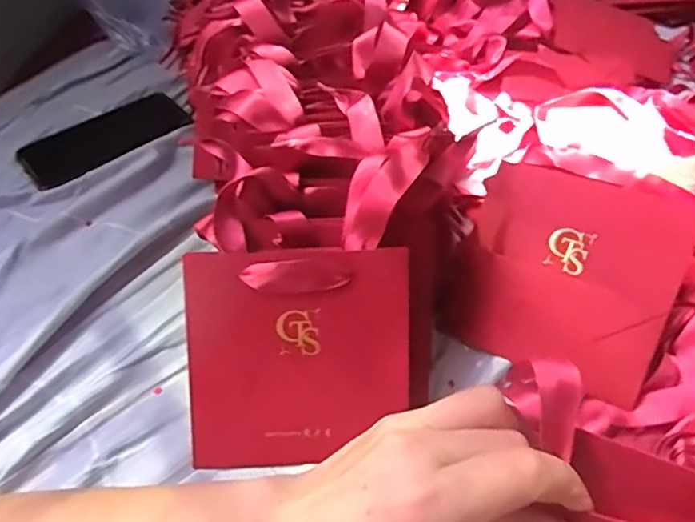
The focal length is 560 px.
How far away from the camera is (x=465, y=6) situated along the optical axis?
26.57 inches

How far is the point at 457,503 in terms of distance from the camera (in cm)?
19.4

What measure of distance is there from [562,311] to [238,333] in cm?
22.4

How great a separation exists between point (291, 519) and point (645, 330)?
0.862ft

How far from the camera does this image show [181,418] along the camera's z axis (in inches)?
14.80

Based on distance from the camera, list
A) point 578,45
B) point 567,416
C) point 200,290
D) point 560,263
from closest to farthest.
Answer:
point 567,416, point 200,290, point 560,263, point 578,45

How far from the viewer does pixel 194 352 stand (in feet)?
1.120

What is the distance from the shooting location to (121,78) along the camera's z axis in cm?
63.8

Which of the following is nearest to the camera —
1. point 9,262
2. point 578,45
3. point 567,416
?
point 567,416

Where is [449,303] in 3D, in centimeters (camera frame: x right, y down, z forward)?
(7.9, 3.3, 43.6)

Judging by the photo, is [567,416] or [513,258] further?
[513,258]

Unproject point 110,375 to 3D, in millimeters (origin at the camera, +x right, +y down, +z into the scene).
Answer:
(-169, 81, 389)

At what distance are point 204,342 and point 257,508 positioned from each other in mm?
128

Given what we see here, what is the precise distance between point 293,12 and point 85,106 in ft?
0.849

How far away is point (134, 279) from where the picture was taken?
44.1 centimetres

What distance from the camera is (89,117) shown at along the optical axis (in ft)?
1.863

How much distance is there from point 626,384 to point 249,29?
38.9 cm

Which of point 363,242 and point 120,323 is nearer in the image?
point 363,242

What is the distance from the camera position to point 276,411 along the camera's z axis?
355mm

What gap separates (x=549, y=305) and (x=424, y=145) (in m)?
0.147

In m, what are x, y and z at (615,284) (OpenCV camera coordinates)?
(0.180, 0.016, 0.383)

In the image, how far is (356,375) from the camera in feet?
1.167

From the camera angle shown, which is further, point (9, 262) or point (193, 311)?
point (9, 262)
